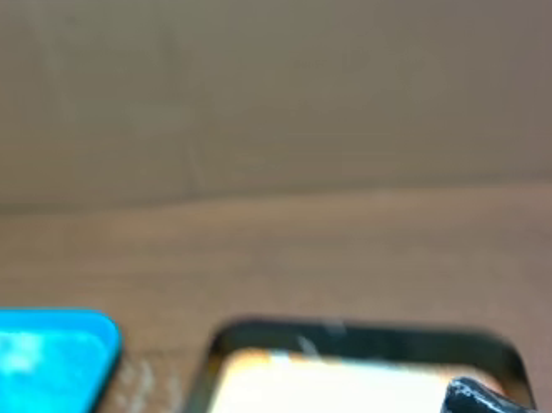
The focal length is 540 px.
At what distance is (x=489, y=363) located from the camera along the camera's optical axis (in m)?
0.36

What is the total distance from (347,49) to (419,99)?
9.4 cm

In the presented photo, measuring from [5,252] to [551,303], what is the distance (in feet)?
1.79

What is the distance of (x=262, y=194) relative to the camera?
26.40 inches

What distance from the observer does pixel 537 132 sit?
61.7 centimetres

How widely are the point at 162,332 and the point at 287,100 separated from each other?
297mm

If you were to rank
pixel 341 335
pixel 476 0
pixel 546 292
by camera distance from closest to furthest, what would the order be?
pixel 341 335 → pixel 546 292 → pixel 476 0

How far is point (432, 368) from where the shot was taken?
374mm

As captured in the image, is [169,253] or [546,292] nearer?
[546,292]

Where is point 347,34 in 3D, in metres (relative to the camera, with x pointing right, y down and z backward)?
(0.070, -0.177, -0.575)

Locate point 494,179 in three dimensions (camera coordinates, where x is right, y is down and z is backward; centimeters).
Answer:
(23.4, -3.0, -64.6)

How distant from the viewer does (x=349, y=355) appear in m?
0.38

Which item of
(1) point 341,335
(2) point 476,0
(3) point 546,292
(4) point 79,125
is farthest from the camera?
(4) point 79,125

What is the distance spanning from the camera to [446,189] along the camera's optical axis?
2.097ft

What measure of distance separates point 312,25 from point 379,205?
0.20 metres

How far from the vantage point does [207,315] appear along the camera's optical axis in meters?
0.47

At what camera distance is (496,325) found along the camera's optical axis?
0.43 metres

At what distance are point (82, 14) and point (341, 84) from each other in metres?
0.29

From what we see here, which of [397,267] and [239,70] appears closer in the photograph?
[397,267]

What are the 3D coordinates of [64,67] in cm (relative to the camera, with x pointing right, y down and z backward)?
(-24.8, -16.4, -60.2)

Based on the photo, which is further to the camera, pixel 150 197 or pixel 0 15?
pixel 150 197

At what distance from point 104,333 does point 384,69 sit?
38.8 centimetres

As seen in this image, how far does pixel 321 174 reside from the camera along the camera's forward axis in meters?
0.65
